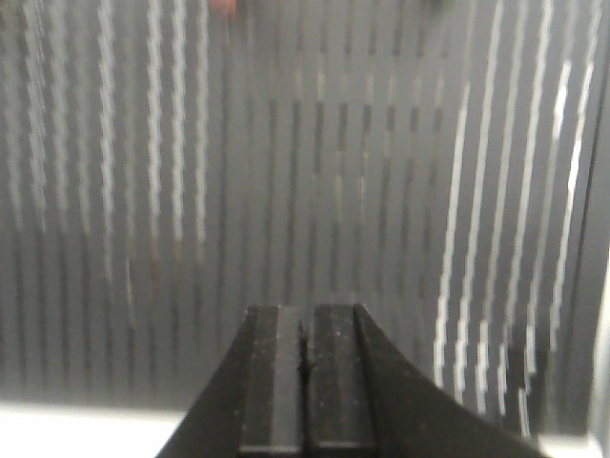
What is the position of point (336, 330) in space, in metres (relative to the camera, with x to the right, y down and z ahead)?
(0.007, 0.025, 0.101)

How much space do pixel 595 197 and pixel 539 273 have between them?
0.064 m

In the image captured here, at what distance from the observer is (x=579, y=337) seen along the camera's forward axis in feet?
1.117

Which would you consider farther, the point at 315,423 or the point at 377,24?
the point at 377,24

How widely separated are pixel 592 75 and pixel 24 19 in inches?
15.06

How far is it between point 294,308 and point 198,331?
0.839 feet

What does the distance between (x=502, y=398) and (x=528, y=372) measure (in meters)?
0.026

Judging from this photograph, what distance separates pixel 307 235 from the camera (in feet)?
1.096

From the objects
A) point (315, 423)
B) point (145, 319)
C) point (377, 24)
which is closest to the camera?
point (315, 423)

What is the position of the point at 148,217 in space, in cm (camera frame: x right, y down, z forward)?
(-11.0, 0.2, 33.5)

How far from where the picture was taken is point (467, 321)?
34.0cm

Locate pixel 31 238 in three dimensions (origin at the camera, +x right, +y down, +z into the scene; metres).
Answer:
(-0.193, 0.017, 0.338)

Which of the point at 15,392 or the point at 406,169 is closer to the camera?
the point at 406,169

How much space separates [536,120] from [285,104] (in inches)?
6.70

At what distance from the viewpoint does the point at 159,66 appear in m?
0.322

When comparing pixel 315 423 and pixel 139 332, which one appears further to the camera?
pixel 139 332

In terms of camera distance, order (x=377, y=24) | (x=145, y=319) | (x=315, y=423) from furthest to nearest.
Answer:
(x=145, y=319)
(x=377, y=24)
(x=315, y=423)

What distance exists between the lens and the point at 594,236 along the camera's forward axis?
33.1 centimetres

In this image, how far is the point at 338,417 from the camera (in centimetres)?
7.5

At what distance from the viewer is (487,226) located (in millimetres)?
331

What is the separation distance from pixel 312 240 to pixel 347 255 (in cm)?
2.7

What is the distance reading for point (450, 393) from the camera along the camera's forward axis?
34.4 centimetres

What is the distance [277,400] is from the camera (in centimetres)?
7.7
